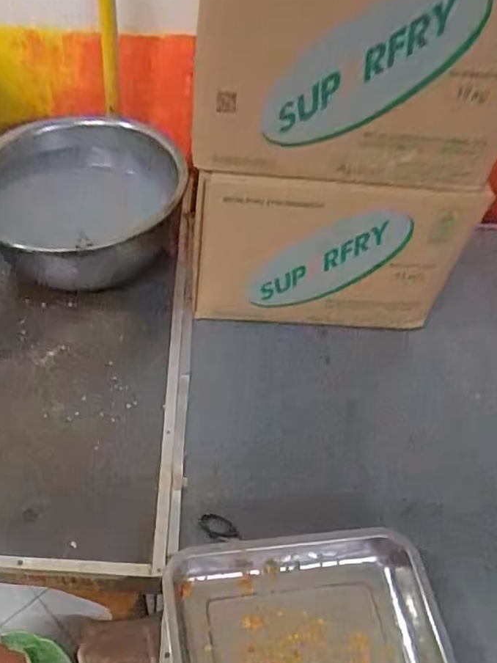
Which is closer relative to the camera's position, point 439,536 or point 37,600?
point 439,536

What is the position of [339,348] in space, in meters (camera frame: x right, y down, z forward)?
(0.134, 0.041, 0.924)

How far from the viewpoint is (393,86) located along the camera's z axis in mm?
719

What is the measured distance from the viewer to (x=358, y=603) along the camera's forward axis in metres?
0.612

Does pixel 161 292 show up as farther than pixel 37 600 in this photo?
No

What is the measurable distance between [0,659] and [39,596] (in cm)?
96.4

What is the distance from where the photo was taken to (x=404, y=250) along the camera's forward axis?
33.31 inches

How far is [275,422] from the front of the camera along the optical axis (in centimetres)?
78.9

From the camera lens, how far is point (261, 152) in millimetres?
763

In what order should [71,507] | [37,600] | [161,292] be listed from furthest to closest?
[37,600]
[161,292]
[71,507]

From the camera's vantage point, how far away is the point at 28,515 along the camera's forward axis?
65.5 cm

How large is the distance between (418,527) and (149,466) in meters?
0.356

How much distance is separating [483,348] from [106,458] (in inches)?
23.09

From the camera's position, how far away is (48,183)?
108.9 centimetres

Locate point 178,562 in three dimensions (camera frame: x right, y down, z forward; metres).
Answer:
(-0.078, 0.258, 0.587)

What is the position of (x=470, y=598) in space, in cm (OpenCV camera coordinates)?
(26.3, 31.7, 64.4)

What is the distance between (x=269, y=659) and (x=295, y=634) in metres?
0.043

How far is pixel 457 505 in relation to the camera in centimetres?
75.6

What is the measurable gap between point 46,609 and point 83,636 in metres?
0.565

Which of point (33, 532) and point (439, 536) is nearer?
point (33, 532)

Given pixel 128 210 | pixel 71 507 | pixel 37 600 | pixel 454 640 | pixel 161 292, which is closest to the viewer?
pixel 454 640

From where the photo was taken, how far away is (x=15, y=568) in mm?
600

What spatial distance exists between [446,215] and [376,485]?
1.145 ft
